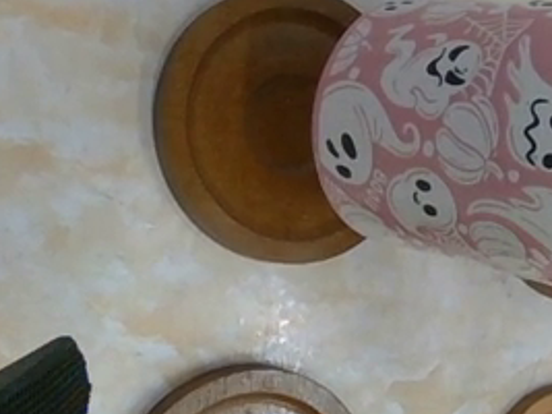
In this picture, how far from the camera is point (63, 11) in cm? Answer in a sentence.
From where the picture was taken, point (63, 11) is about 32.6 centimetres away.

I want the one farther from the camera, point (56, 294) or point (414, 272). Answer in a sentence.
Given point (56, 294) and point (414, 272), the farther one from the lens is point (414, 272).

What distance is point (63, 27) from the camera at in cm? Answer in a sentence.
In this image, the depth of point (63, 27) is roughly 32.6 centimetres.

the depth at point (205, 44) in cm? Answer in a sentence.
Looking through the camera, point (205, 44) is about 33.8 centimetres away.

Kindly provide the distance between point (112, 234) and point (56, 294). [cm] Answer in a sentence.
The distance separating point (112, 234) and point (56, 294) is roughly 2.9 centimetres.

